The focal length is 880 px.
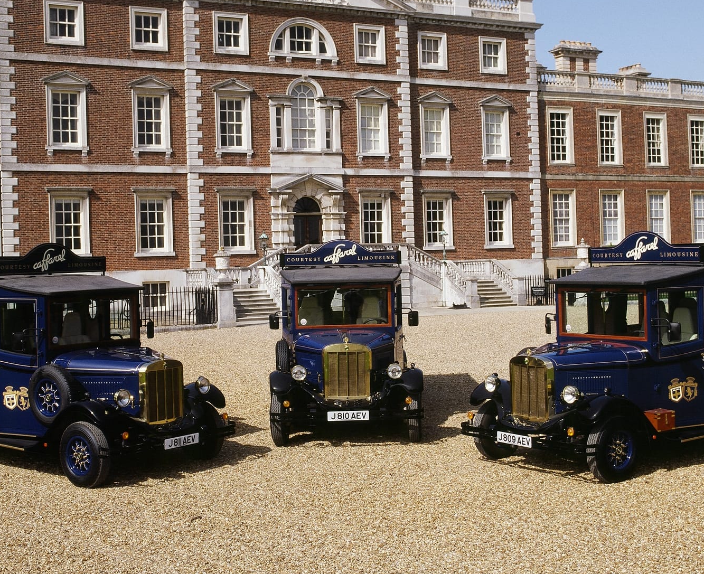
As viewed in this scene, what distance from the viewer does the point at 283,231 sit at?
33189 mm

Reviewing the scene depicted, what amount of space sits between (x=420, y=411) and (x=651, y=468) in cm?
300

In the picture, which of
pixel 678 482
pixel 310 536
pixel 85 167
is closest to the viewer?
pixel 310 536

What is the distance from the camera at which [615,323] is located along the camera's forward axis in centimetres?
1053

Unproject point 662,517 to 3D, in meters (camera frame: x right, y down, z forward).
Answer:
(2.90, 2.15, 8.31)

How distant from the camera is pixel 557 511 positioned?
862 centimetres

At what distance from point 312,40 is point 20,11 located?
10.6m

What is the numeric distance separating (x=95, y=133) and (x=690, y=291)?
24.8 m

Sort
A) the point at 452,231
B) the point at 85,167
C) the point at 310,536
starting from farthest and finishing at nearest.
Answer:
the point at 452,231, the point at 85,167, the point at 310,536

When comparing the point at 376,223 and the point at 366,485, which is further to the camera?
the point at 376,223

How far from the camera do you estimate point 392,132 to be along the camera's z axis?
3511cm

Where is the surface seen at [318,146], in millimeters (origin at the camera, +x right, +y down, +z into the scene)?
(-1288, -5433, 33922)

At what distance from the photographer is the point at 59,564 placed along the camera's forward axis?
24.3ft

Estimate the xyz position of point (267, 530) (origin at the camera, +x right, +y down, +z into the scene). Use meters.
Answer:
(-0.78, 2.26, 8.21)

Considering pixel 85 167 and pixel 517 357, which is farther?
pixel 85 167

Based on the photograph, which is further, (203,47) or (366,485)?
(203,47)

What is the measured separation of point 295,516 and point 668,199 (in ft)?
122

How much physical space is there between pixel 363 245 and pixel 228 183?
1980cm

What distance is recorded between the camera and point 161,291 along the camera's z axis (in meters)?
31.5

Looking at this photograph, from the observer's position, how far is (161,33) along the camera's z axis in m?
31.6

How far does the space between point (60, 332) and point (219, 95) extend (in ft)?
75.7

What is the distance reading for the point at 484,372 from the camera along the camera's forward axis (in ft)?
56.4

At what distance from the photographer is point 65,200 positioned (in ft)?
99.9
